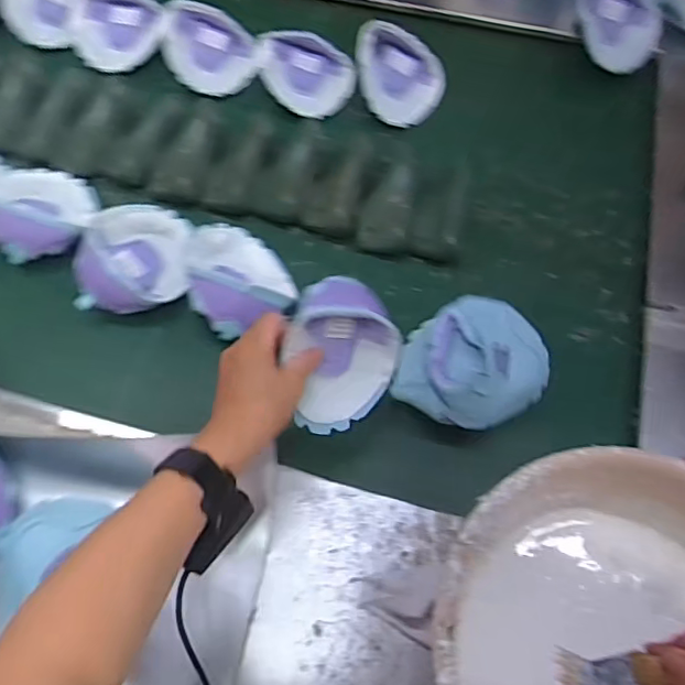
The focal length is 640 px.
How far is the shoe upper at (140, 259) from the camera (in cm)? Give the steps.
Edge pixels: (72, 261), (186, 261)
True size ≈ 13.4 cm
Size in the image = 186 − 72 = 114 px
Depth = focal length × true size ÷ size in the image = 640 × 13.4 ÷ 114 = 75.2 cm
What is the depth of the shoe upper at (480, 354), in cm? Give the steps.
Edge pixels: (395, 371), (550, 370)
True size ≈ 16.2 cm
Size in the image = √((550 − 395)² + (371 − 370)²) = 155 px
Depth = focal length × true size ÷ size in the image = 640 × 16.2 ÷ 155 = 66.9 cm
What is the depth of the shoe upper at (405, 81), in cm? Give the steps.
Edge pixels: (397, 25), (397, 128)
True size ≈ 14.8 cm
Size in the image = 128 − 25 = 103 px
Depth = focal length × true size ÷ size in the image = 640 × 14.8 ÷ 103 = 92.0 cm
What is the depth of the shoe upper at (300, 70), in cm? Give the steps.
Edge pixels: (258, 73), (356, 73)
True size ≈ 14.2 cm
Size in the image = 356 − 258 = 98 px
Depth = focal length × true size ÷ size in the image = 640 × 14.2 ÷ 98 = 92.7 cm
